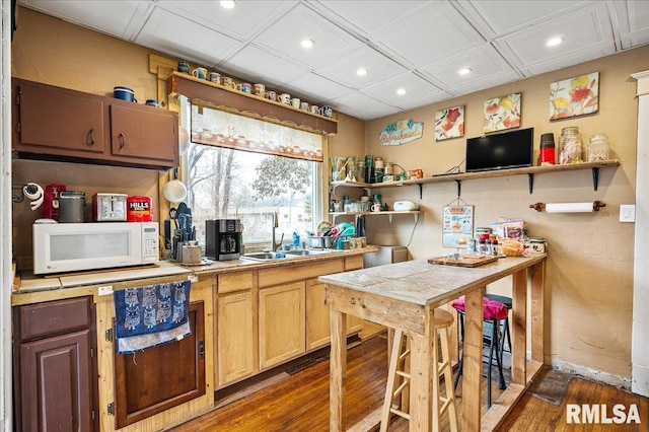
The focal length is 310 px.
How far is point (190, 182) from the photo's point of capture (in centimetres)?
264

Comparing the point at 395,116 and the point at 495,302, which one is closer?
the point at 495,302

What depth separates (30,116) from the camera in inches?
67.9

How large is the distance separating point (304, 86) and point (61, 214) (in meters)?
2.21

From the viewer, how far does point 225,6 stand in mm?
1862

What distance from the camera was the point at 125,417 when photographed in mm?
1746

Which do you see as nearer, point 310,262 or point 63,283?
point 63,283

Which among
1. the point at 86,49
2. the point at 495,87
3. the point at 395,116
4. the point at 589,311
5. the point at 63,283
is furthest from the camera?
the point at 395,116

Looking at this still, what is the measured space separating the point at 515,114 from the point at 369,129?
5.68 ft

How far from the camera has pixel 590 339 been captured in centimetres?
254

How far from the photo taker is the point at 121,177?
2252 millimetres

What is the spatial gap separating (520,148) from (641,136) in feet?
2.49

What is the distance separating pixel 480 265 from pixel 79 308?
229cm

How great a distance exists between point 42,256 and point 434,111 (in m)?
3.57

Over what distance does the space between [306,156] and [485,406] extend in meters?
2.69

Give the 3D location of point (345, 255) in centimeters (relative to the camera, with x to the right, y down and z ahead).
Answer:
(20, 38, 301)

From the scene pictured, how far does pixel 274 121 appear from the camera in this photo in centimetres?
309

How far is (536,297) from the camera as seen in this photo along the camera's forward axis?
2.62m

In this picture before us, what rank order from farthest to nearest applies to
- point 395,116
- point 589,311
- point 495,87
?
point 395,116 > point 495,87 > point 589,311

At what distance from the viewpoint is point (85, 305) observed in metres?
1.62

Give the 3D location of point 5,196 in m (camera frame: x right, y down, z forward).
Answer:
(-1.30, -0.08, 1.27)

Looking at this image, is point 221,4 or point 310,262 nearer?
point 221,4

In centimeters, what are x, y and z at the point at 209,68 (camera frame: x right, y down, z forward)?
(-98, -126, 266)
